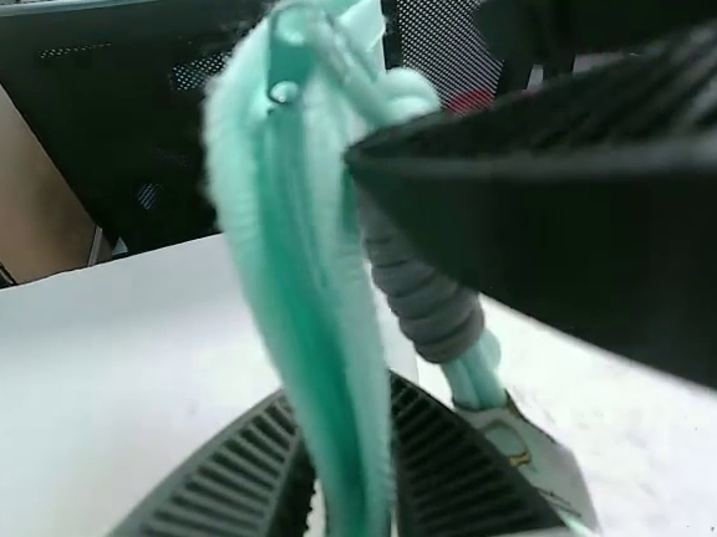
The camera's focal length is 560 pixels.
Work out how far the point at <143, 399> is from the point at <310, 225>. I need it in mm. About 297mm, straight-line.
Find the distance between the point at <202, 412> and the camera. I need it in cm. Its depth is about 33.0cm.
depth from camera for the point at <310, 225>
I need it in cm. 8.8cm or so.
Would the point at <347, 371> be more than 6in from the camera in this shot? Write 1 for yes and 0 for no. 0
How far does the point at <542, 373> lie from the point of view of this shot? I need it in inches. 12.5in or so.
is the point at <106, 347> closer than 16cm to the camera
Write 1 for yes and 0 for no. 0
